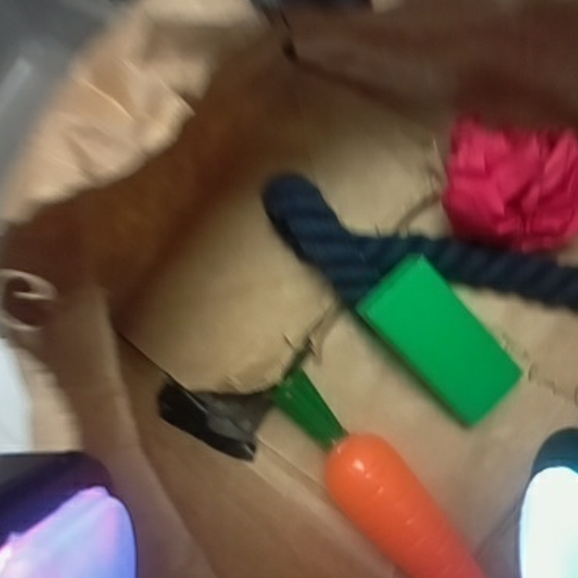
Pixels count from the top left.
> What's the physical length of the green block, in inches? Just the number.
2.4
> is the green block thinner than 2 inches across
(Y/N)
Y
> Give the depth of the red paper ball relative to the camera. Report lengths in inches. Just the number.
6.9
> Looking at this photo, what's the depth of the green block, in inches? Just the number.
7.2
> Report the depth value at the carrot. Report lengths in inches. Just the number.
7.1
